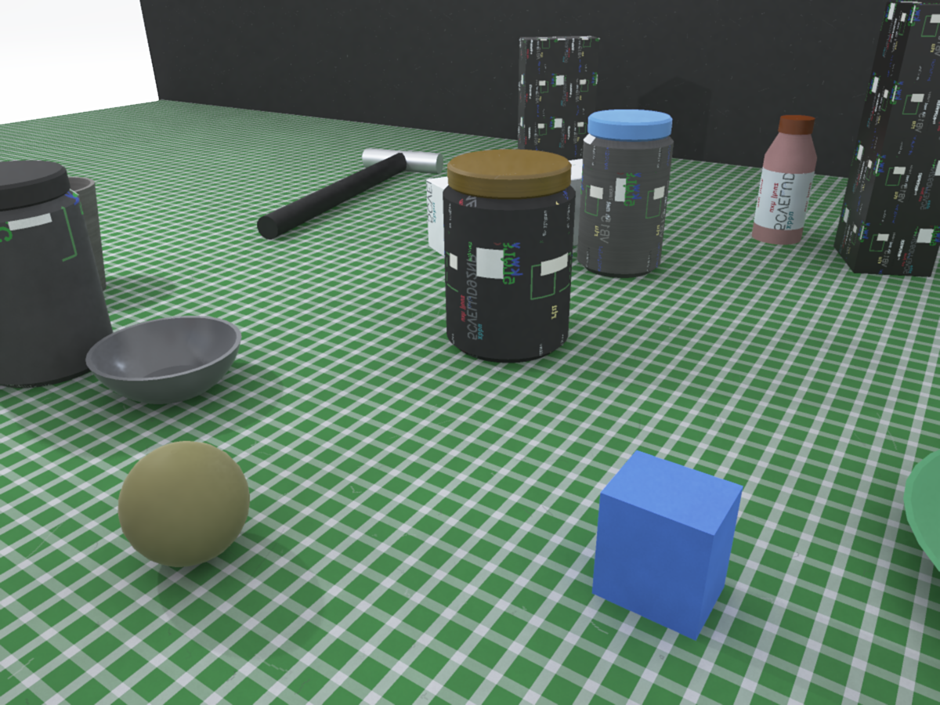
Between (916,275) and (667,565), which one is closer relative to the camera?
(667,565)

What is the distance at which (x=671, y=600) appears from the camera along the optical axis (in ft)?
0.970

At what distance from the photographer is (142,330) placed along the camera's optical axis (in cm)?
50.2

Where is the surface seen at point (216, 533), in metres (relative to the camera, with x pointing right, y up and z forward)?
(-0.108, -0.077, 0.318)

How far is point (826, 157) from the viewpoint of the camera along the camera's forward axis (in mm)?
965

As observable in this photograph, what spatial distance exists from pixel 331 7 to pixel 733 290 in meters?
0.999

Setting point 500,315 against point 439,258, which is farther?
point 439,258

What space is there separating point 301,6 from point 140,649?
1.301 m

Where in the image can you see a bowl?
(165, 357)

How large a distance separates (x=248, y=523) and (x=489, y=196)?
0.776ft

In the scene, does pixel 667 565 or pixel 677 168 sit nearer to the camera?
pixel 667 565

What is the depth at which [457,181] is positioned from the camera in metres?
0.470

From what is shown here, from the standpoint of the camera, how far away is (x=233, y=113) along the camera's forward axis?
1.488 metres

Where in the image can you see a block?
(665, 541)

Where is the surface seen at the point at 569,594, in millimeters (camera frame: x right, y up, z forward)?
(43, -104, 319)

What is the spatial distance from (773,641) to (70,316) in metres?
0.442

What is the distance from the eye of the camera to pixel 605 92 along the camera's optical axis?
3.596 feet

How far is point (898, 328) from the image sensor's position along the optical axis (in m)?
0.554

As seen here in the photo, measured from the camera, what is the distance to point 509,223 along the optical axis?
0.461 metres
